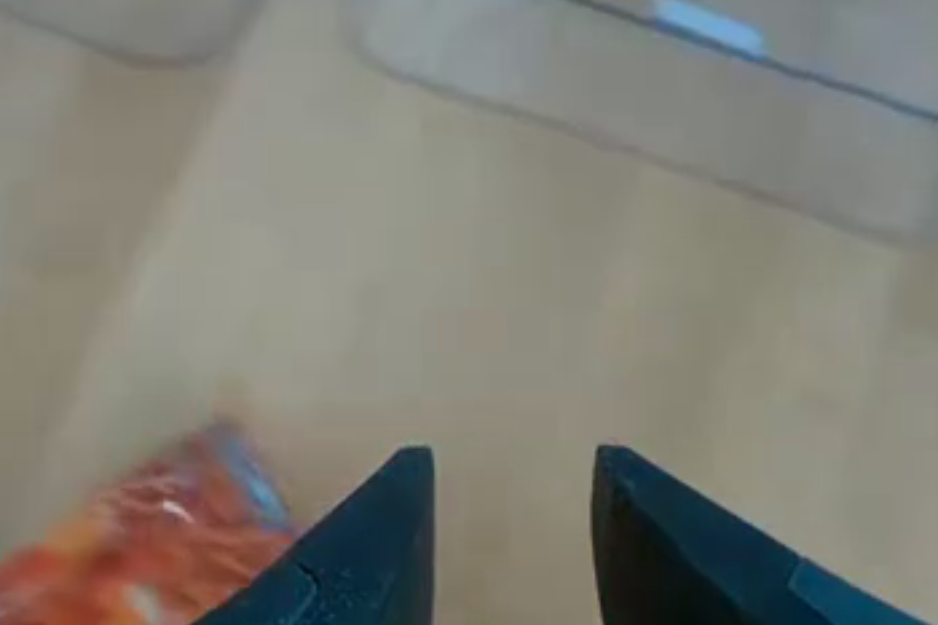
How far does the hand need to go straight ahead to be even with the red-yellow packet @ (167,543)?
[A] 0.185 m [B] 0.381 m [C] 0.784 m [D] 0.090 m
[D]
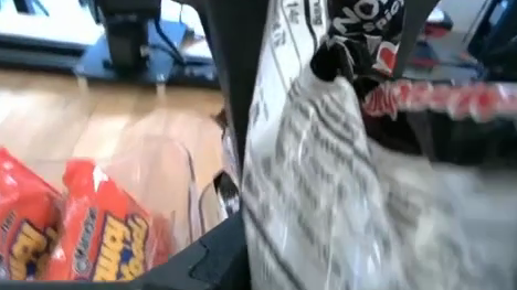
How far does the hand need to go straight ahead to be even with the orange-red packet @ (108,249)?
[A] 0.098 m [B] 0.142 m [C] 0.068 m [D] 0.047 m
[A]
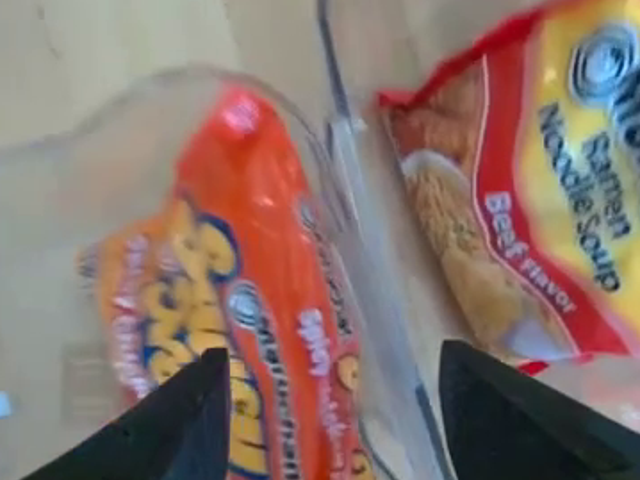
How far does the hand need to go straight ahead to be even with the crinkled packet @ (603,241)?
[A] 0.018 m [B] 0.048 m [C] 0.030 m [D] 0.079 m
[D]
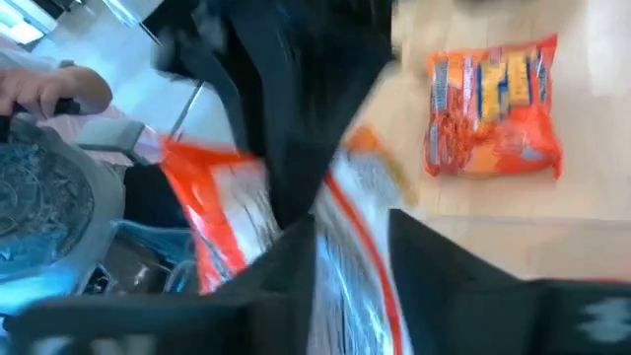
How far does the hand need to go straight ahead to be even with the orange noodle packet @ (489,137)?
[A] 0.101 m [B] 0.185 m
[B]
